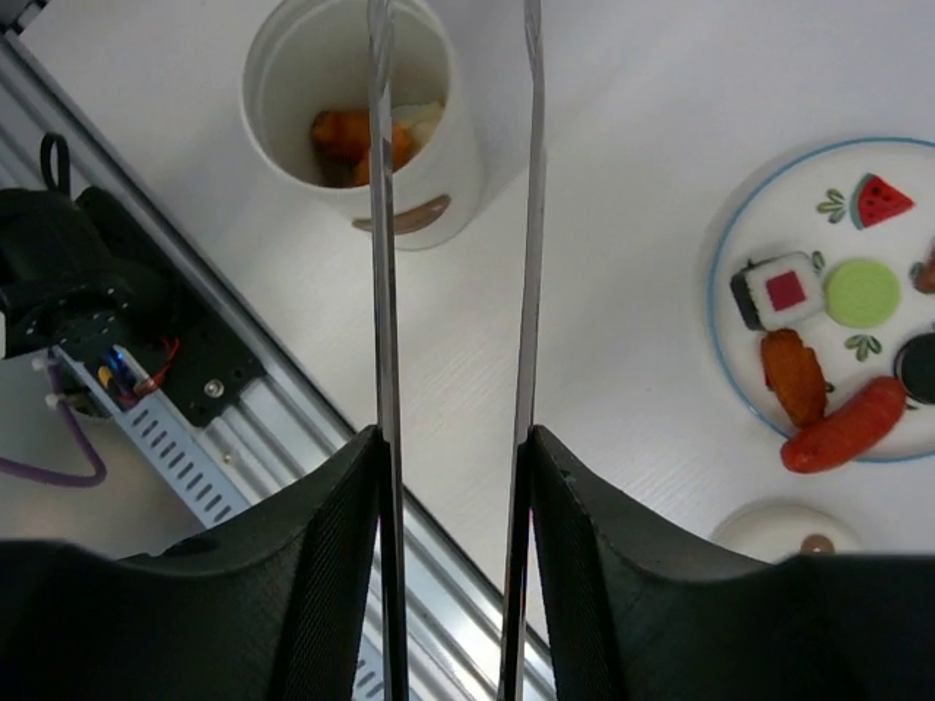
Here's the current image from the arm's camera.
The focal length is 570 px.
Input: From where this photo was taken, how far away is the green disc?
a) 61.0cm b) 22.0cm c) 36.6cm
Output: c
Input: please estimate depth for the red sausage
a) 67.9cm b) 33.8cm
Output: b
Input: Work out how far the sushi roll at x=777, y=291 is from the green disc at x=862, y=288.
a) 11.3cm b) 3.7cm c) 6.5cm d) 2.2cm
Output: c
Input: Confirm or deny: the green disc is wider than 10cm.
a) No b) Yes
Output: a
